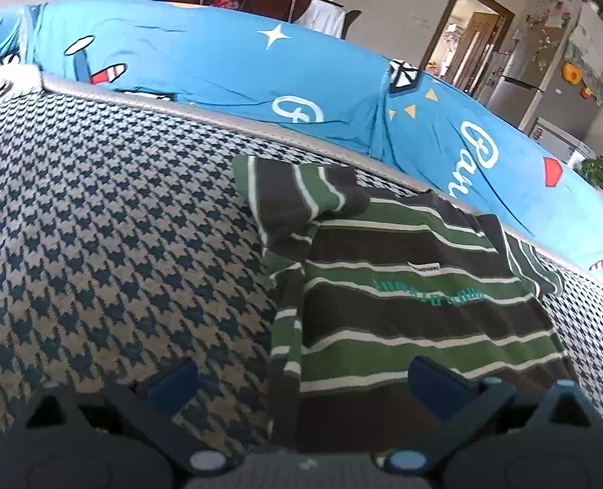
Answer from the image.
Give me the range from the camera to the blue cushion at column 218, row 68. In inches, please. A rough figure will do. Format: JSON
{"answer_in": 18}
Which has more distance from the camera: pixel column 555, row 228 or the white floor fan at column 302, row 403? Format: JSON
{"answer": null}
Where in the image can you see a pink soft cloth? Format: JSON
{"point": null}
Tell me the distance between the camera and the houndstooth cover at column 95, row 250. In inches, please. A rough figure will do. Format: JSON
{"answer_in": 9}
